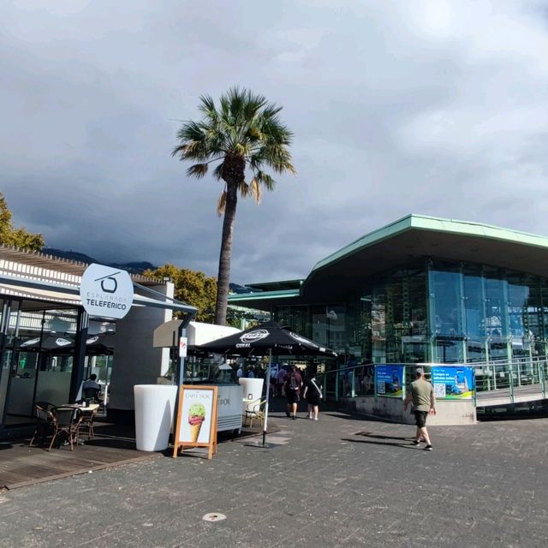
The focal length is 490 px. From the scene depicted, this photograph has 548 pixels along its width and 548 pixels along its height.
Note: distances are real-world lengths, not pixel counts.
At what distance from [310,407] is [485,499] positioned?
8.72 meters

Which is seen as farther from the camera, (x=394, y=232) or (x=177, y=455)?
(x=394, y=232)

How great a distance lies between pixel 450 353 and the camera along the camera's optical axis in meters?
17.9

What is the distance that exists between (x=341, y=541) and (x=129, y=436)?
6967mm

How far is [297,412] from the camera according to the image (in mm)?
16500

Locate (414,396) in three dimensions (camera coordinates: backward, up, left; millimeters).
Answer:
(-10289, -2569, -2966)

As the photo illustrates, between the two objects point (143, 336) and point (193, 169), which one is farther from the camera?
point (193, 169)

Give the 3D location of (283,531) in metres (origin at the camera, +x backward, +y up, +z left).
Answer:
(-4.84, -2.55, -0.10)

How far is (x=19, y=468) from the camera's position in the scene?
7.12 m

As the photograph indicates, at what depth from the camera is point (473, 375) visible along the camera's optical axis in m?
13.9

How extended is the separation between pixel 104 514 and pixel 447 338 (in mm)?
15160

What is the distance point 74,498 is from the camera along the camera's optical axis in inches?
227

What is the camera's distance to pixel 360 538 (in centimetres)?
471

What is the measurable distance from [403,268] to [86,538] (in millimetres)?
16708

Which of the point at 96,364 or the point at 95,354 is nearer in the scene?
the point at 95,354

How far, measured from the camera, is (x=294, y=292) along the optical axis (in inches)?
1006

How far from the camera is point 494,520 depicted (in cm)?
532

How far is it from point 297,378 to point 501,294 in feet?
30.7

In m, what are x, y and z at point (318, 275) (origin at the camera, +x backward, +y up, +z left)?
(-21.44, -0.06, -1.93)

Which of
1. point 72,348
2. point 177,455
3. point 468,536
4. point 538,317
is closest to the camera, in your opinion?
point 468,536

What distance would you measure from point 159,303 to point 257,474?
12.7 ft

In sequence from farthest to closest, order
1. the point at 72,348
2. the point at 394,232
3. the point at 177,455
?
the point at 394,232 > the point at 72,348 > the point at 177,455

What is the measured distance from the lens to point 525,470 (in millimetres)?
7863
